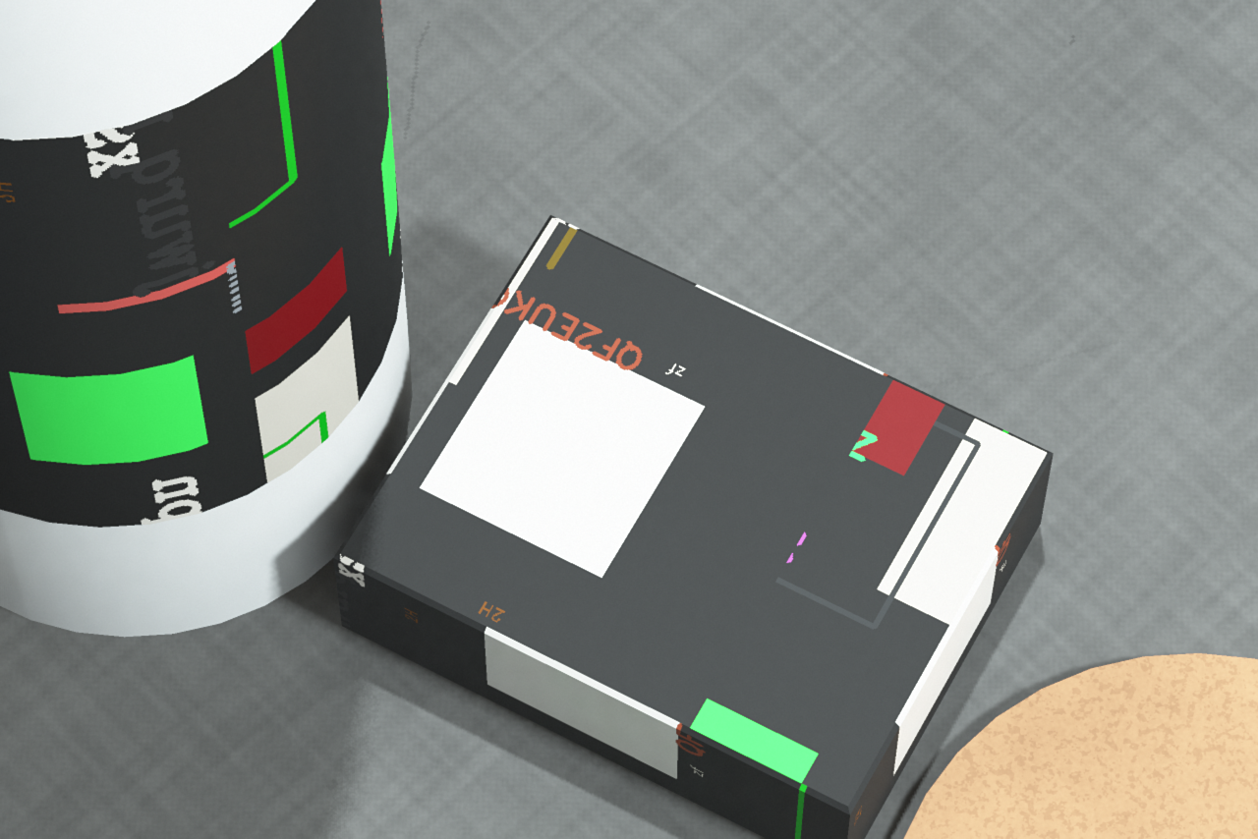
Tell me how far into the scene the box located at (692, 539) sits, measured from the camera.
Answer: 28.7 inches.
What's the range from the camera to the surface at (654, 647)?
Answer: 28.4 inches.
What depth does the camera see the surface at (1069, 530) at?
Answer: 30.0 inches.
